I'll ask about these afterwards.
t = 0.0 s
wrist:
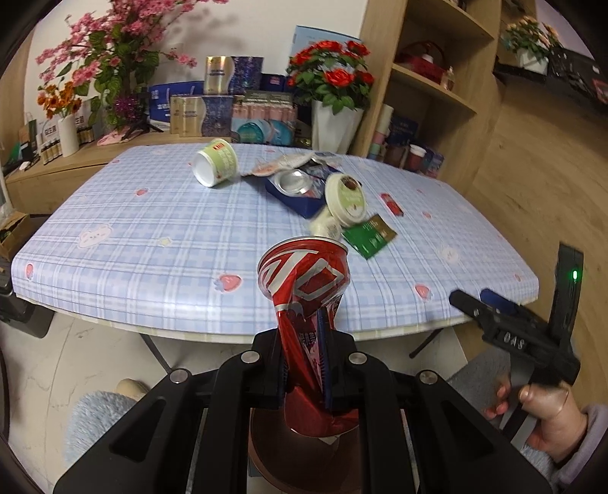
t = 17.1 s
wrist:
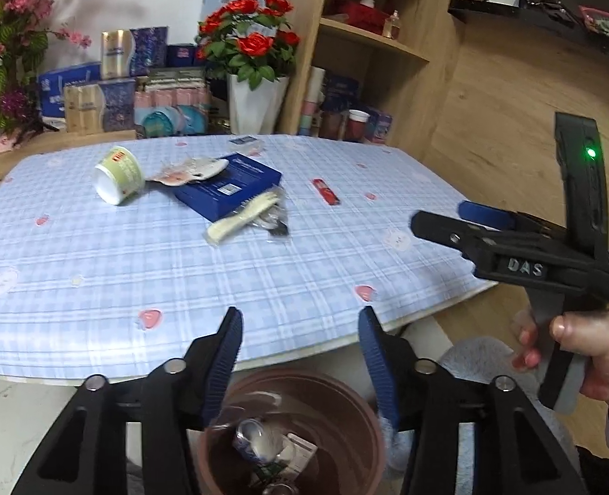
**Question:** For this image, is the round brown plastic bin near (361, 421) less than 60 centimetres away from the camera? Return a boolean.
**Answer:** true

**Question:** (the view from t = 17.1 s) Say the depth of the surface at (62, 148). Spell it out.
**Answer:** fifty-six centimetres

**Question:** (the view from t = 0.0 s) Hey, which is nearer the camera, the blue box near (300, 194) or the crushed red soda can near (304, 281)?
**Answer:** the crushed red soda can

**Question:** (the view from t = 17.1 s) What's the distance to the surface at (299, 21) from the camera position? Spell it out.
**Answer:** sixty-two centimetres

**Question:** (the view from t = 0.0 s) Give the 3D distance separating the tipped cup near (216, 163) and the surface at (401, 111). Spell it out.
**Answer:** ninety-six centimetres

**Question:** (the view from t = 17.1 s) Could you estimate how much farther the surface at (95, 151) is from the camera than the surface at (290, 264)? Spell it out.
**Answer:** fifteen centimetres

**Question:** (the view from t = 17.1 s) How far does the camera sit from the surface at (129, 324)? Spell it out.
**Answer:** twenty-four centimetres

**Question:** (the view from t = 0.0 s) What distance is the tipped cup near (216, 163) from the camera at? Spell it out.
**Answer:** thirty-seven centimetres

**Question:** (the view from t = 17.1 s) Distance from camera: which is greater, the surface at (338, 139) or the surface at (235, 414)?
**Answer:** the surface at (338, 139)

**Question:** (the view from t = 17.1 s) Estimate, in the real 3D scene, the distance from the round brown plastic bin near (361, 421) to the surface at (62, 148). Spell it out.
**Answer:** ninety-nine centimetres

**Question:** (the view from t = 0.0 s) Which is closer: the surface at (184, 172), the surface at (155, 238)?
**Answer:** the surface at (155, 238)

